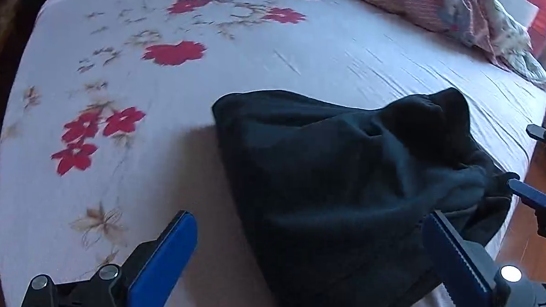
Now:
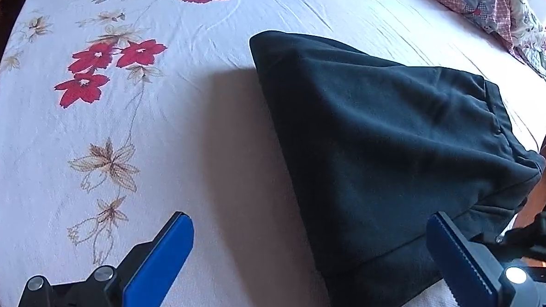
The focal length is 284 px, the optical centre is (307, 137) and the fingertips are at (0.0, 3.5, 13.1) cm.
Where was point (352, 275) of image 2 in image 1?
[312, 305]
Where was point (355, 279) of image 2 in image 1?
out of view
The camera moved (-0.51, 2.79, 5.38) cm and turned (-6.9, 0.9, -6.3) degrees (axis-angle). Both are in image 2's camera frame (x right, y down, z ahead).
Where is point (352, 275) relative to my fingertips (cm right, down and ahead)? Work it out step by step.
Match in image 1: (312, 305)
Lens distortion: too large to triangulate
Depth ≈ 16.6 cm
Right of the camera ≈ 2.9 cm
Down from the camera ≈ 8.9 cm
From the fingertips = (right, down, depth) − fingertips = (2.9, 8.9, 16.6) − (0.0, 3.5, 13.1) = (2.9, 5.4, 3.5) cm
If I closed now, would that point be between the fingertips? no
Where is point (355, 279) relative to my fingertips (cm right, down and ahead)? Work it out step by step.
Match in image 1: out of view, so can't triangulate
Depth ≈ 16.5 cm
Right of the camera ≈ 3.1 cm
Down from the camera ≈ 9.1 cm
From the fingertips = (right, down, depth) − fingertips = (3.1, 9.1, 16.5) − (0.0, 3.5, 13.1) = (3.1, 5.6, 3.4) cm
If I closed now, would that point be between the fingertips? no
